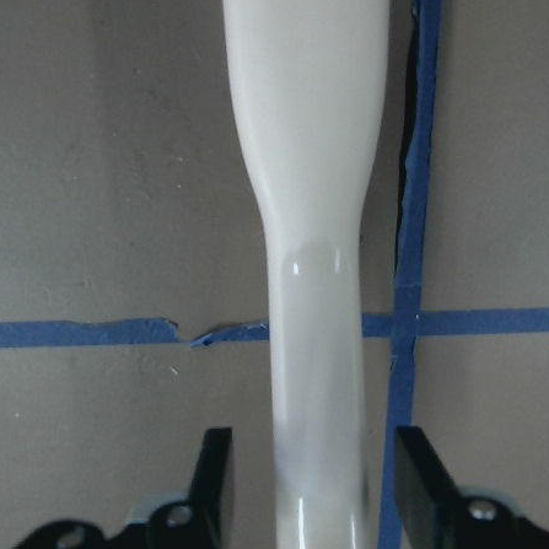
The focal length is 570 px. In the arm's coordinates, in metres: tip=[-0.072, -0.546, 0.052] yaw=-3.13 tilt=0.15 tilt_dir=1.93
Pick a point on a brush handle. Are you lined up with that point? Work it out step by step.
Brush handle: at (306, 20)
Where the gripper would land: (314, 464)
Error right in the picture ≈ -0.004 m
Error up in the picture ≈ 0.115 m
Picture right, in the arm's axes = (cos(yaw), sin(yaw)) = (cos(-3.13), sin(-3.13)) = (-1.000, -0.012)
Picture up, in the arm's axes = (-sin(yaw), cos(yaw)) = (0.012, -1.000)
Move = error right × picture right + error up × picture up = -0.004 × (-1.000, -0.012) + 0.115 × (0.012, -1.000) = (0.005, -0.115) m
Goal = tip + move = (-0.072, -0.546) + (0.005, -0.115) = (-0.067, -0.661) m
Length of the move = √(0.005² + (-0.115)²) = 0.115 m
Lined up (within 0.02 m)? 0.115 ≥ 0.02, so no
